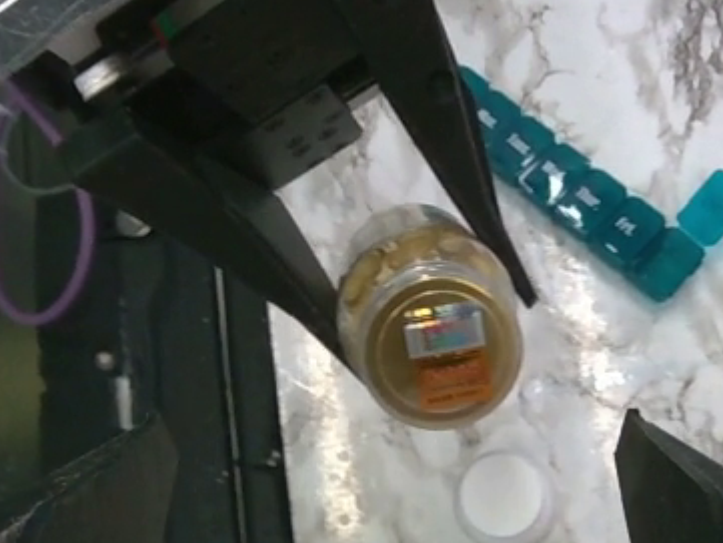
Query: Depth estimate for point x=495, y=323, please. Give it in metres. A rough figure will do.
Result: 0.18 m
Query: Depth estimate for point x=365, y=123, please. Give it in metres. A rough figure will do.
Result: 0.55 m
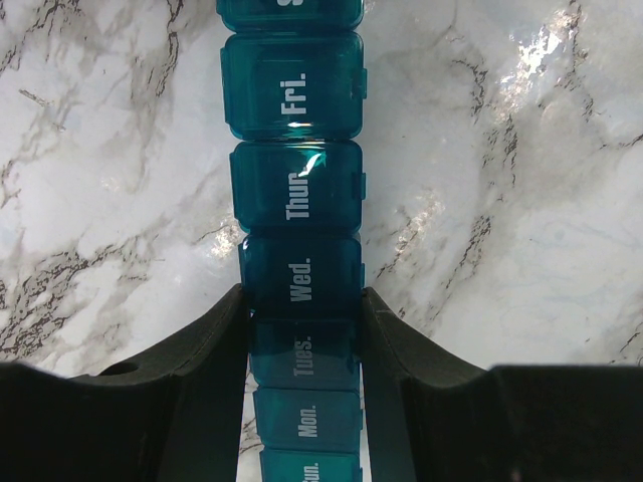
Query: Depth estimate for point x=381, y=169, please. Give it in metres. A rough figure will do.
Result: 0.14 m
Query: Depth estimate for point x=416, y=133, please. Give it in metres. A rough figure will do.
Result: 0.14 m
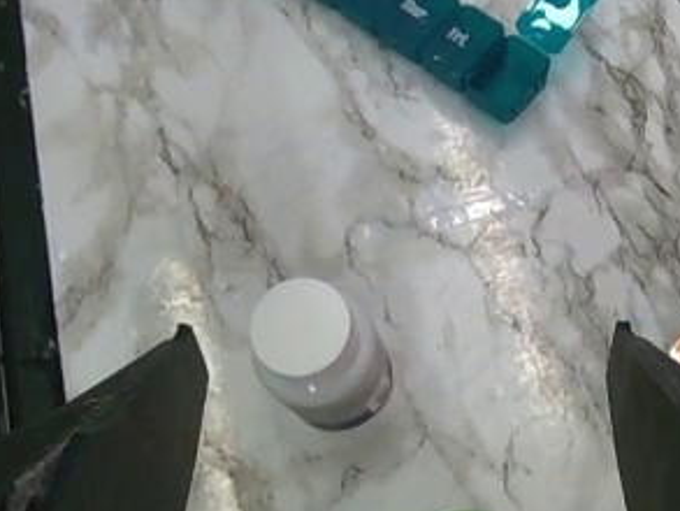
Query: Depth estimate for point x=258, y=317, please. Give it in metres. A rough figure will do.
Result: 0.35 m
Query: Depth estimate for point x=216, y=458, please. Give it in metres. A rough figure will do.
Result: 0.42 m
